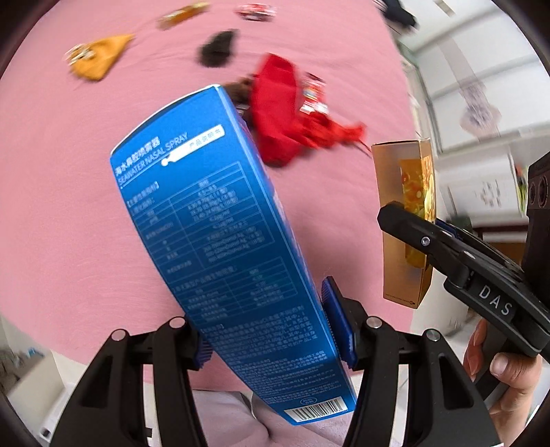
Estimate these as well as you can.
blue box in frame - Y
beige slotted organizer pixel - not in frame
